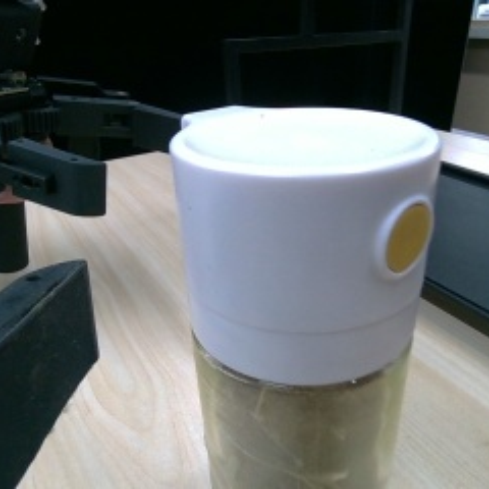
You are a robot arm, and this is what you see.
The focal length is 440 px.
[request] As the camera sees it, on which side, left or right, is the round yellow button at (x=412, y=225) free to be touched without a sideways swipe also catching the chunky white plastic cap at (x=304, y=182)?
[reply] right
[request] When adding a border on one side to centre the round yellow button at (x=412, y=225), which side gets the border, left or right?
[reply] right
